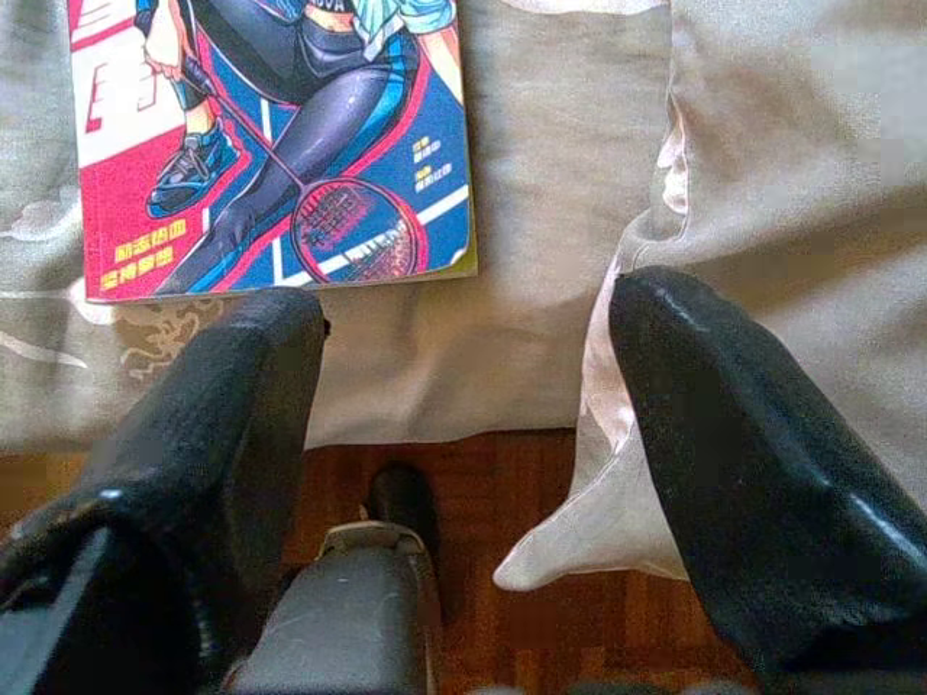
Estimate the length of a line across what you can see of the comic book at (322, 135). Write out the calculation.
Physical size ~ 15.4 cm
Endpoints: (79, 152), (466, 126)
Size in the image = sqrt((466 - 79)**2 + (152 - 126)**2) = 388 px
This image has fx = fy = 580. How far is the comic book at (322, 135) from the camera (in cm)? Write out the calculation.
Distance = focal length * physical size / size in the image = 580 * 15.4 / 388 = 23.0 cm
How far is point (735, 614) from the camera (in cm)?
6.9
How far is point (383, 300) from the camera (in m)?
0.238
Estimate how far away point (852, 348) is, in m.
0.143
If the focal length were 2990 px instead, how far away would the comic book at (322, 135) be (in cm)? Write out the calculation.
Distance = focal length * physical size / size in the image = 2990 * 15.4 / 388 = 118.7 cm
